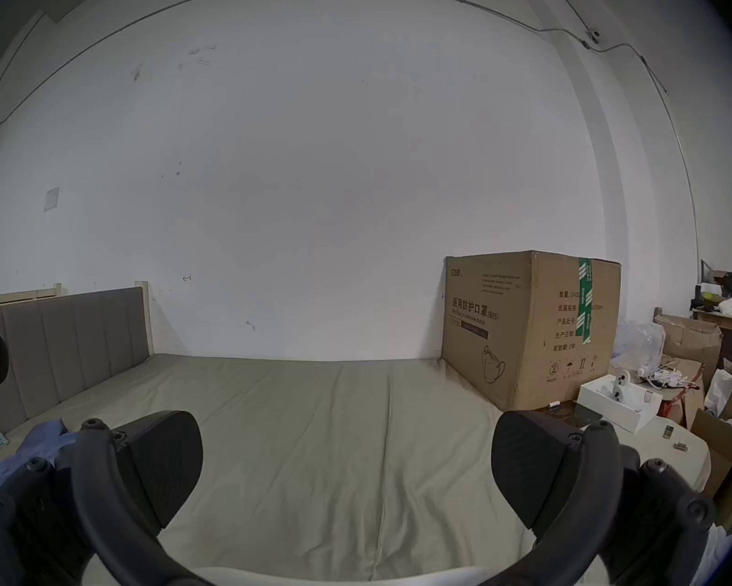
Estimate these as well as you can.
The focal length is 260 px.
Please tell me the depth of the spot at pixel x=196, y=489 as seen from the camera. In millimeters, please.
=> 331 mm.
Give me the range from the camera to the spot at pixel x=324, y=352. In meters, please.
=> 1.171 m.
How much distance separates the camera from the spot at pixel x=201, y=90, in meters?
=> 0.954 m.
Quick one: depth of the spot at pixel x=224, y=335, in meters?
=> 1.098 m.
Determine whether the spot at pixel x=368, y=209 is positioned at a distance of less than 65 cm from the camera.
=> Nope.
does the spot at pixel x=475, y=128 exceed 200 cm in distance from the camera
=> Nope.
